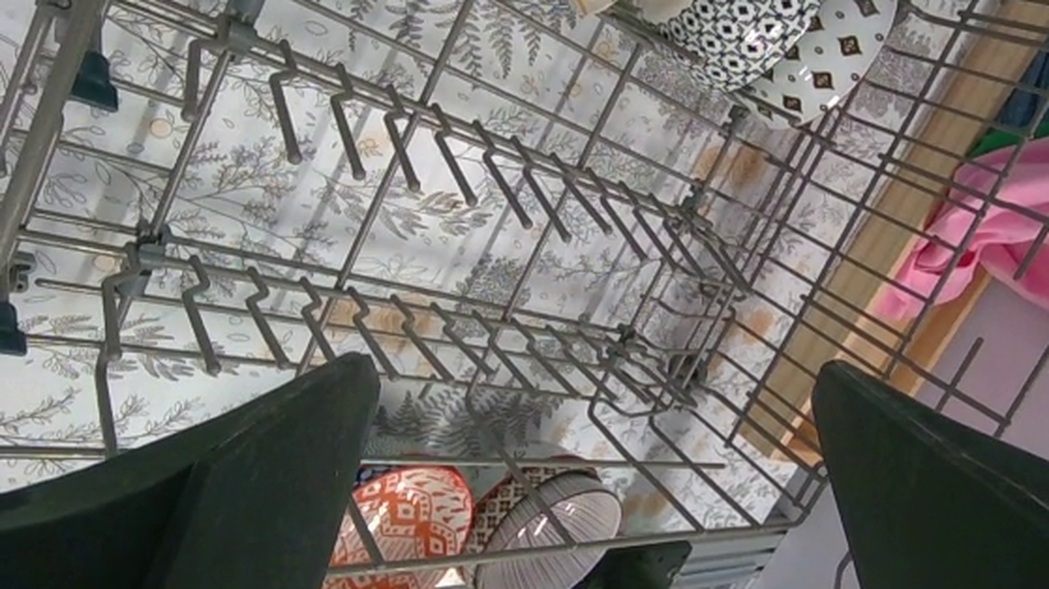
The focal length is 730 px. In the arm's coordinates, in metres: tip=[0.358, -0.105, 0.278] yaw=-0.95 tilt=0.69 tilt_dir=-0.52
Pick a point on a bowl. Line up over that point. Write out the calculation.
Bowl: at (415, 509)
Where the gripper would land: (270, 35)
Offset right in the image: about 0.010 m
Offset up in the image: about -0.316 m
Image right, in the arm's axes = (cos(yaw), sin(yaw)) = (cos(-0.95), sin(-0.95)) = (0.582, -0.813)
Image up, in the arm's axes = (-sin(yaw), cos(yaw)) = (0.813, 0.582)
Move = offset right * image right + offset up * image up = 0.010 * (0.582, -0.813) + (-0.316) * (0.813, 0.582) = (-0.251, -0.192) m
Goal = tip + move = (0.358, -0.105) + (-0.251, -0.192) = (0.107, -0.297) m
Distance to move = sqrt((-0.251)^2 + (-0.192)^2) = 0.316 m
Lined up before the move (within 0.02 m)? 0.316 >= 0.02, so no
